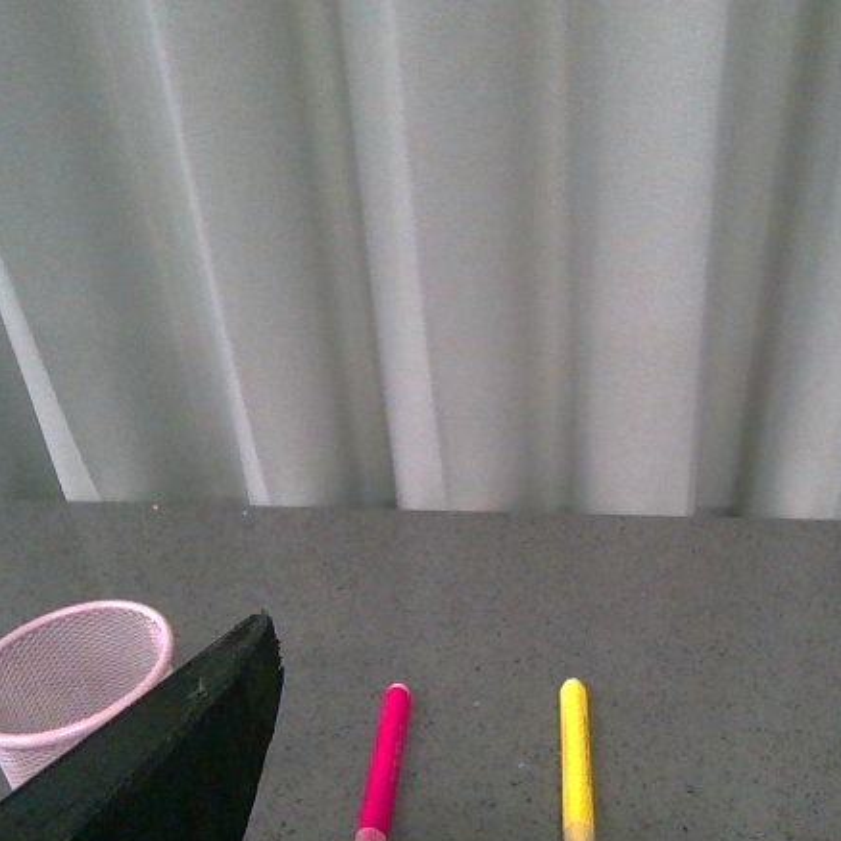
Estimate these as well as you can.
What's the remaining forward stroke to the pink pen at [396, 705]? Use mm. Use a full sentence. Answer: The pink pen at [396, 705] lies ahead of the gripper tips, along the gripper axis, by 239mm.
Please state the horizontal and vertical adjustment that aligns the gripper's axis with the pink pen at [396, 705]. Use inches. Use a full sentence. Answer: The in-plane displacement from the gripper axis to the pink pen at [396, 705] amounts to 3.1in to the left and 10.7in down.
